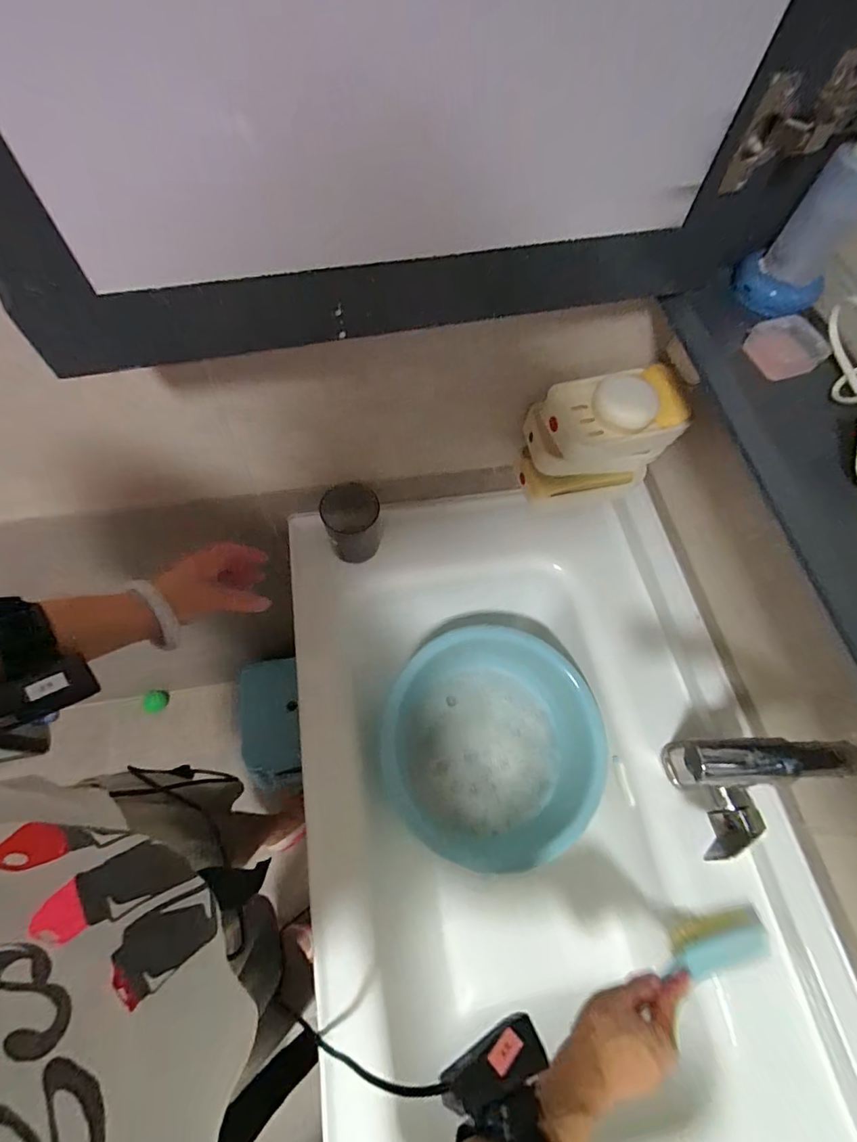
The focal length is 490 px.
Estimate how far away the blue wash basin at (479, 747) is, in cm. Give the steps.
Edges: (493, 622), (493, 873)
Physical span ≈ 32.5 cm
Span in pixels = 873 - 622 = 251 px
Depth = focal length * physical span / span in pixels = 490 * 32.5 / 251 = 63.4 cm
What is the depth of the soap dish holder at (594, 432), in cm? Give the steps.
Edges: (521, 450), (690, 414)
Physical span ≈ 19.5 cm
Span in pixels = sqrt((690 - 521)^2 + (450 - 414)^2) = 173 px
Depth = focal length * physical span / span in pixels = 490 * 19.5 / 173 = 55.2 cm
